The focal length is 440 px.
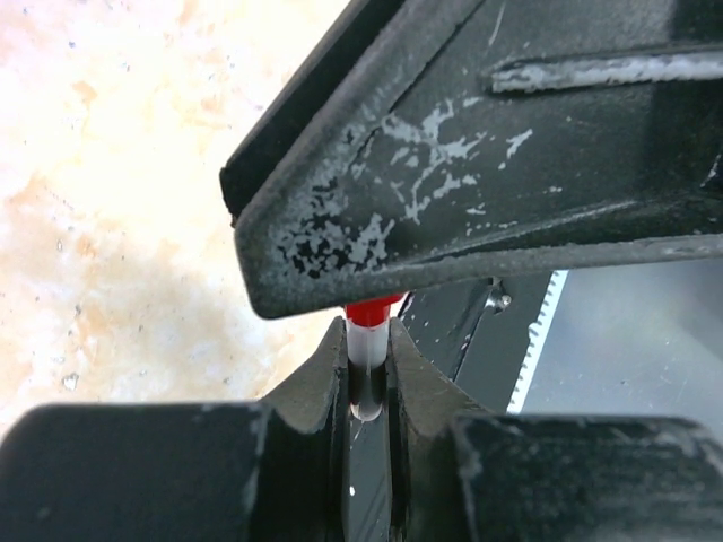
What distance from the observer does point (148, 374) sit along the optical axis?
0.278m

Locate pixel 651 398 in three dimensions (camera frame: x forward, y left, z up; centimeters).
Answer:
(40.7, -26.5, -11.8)

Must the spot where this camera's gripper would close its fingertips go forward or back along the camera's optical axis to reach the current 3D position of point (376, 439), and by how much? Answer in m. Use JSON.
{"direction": "forward", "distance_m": 0.168}

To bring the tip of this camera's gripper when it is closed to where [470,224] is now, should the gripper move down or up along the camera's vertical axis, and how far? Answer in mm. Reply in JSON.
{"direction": "up", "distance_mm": 25}

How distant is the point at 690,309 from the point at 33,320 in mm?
573

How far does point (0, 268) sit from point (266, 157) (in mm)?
287

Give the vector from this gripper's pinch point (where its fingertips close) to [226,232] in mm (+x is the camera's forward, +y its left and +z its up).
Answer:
(167, 102, 48)

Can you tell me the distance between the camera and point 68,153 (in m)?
0.292

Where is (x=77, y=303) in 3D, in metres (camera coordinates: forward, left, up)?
(0.273, 0.181, -0.020)

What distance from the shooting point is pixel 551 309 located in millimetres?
396

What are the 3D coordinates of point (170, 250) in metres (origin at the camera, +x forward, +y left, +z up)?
(0.300, 0.135, 0.015)

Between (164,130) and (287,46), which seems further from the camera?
(287,46)

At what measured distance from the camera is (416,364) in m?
0.101

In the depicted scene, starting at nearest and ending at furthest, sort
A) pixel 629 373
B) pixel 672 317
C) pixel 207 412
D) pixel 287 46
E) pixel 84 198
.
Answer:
pixel 207 412 → pixel 84 198 → pixel 287 46 → pixel 629 373 → pixel 672 317

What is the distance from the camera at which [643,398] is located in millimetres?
404

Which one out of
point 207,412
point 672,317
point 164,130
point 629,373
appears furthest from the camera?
point 672,317

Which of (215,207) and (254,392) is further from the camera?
(215,207)

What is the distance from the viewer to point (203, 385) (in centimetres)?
28.7

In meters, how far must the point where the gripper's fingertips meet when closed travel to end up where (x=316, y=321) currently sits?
0.180

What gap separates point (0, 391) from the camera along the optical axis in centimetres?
24.9

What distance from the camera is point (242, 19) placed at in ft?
1.188

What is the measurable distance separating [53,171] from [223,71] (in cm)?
14.3

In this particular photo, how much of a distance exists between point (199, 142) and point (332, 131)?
0.313 meters

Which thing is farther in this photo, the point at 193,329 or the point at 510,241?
the point at 193,329

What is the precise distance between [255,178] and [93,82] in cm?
32.3

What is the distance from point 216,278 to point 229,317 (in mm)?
29

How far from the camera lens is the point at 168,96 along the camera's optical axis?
0.325m
